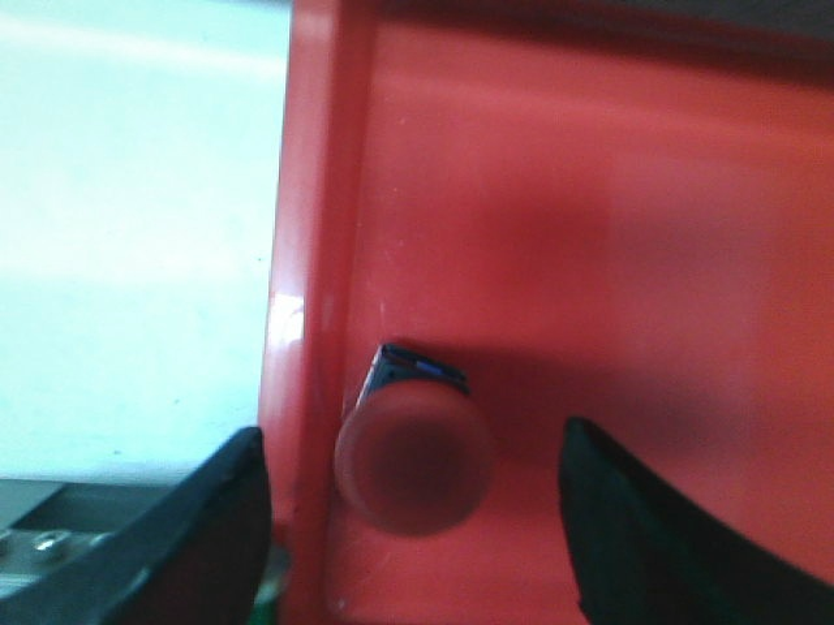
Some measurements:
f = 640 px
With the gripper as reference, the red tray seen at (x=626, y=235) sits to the right.
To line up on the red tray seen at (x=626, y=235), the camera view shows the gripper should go up.
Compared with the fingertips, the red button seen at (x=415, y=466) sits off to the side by 0.3 cm left.
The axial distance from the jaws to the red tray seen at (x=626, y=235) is 11.9 cm.
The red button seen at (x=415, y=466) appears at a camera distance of 14.4 cm.
